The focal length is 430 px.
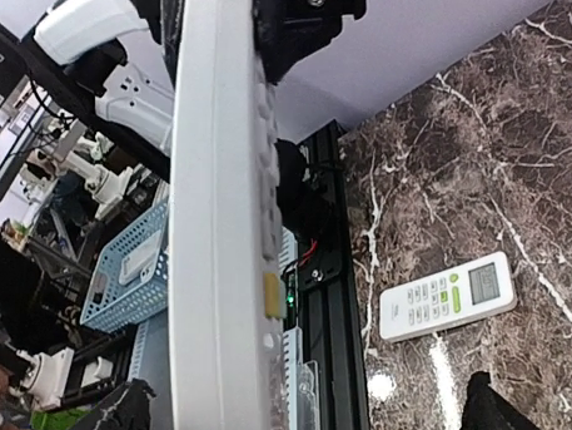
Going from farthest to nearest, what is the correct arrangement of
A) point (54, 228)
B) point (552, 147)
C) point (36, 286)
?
point (54, 228)
point (36, 286)
point (552, 147)

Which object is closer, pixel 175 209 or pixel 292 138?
pixel 175 209

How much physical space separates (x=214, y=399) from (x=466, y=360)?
13.01 inches

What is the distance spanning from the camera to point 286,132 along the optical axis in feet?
2.385

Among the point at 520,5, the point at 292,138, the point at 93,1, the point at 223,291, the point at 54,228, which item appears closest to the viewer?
the point at 223,291

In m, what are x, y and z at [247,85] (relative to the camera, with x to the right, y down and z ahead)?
(-0.009, -0.030, 0.096)

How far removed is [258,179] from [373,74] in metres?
0.608

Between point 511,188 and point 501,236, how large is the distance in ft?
0.185

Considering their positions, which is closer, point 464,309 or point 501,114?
point 464,309

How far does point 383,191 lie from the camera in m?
0.538

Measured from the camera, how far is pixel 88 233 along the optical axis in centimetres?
341.4

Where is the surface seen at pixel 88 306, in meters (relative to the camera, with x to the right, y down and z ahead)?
(-0.423, 0.198, 0.840)

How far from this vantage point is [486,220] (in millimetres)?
404

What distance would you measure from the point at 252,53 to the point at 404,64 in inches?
23.39

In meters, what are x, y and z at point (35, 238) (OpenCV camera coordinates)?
(-1.971, 0.205, 2.989)

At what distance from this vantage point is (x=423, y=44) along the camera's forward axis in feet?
1.967

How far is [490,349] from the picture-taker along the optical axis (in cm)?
33.2

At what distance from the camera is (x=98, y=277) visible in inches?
35.47

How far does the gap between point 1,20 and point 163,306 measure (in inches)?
22.93

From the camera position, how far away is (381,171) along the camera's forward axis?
1.841ft

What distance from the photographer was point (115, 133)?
0.697m

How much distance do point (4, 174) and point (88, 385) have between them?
1.568 feet
